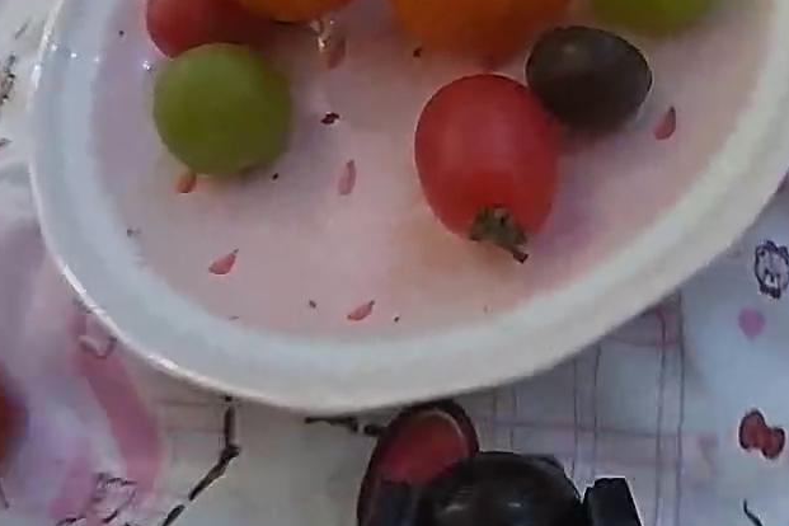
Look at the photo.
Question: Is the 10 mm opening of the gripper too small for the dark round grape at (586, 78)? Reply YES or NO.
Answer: YES

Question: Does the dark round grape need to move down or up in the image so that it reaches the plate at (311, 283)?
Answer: down

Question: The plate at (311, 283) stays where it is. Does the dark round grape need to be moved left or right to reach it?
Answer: left

